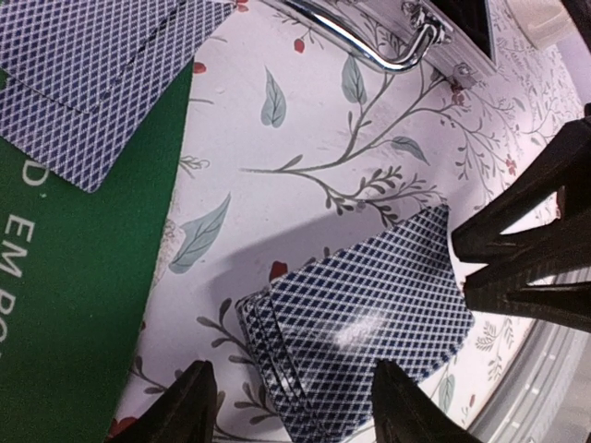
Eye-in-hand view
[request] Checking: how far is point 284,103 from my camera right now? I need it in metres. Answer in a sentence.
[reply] Looking through the camera, point 284,103 is about 0.121 m away.
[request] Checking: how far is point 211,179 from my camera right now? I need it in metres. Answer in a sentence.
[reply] Looking through the camera, point 211,179 is about 0.105 m away.
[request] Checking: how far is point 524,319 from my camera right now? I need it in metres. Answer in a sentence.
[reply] Looking through the camera, point 524,319 is about 0.187 m away.
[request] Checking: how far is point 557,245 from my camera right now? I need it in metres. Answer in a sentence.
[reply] Looking through the camera, point 557,245 is about 0.075 m away.
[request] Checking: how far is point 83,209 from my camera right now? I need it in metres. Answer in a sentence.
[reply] Looking through the camera, point 83,209 is about 0.084 m away.
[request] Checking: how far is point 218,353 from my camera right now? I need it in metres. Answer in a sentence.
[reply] Looking through the camera, point 218,353 is about 0.098 m away.
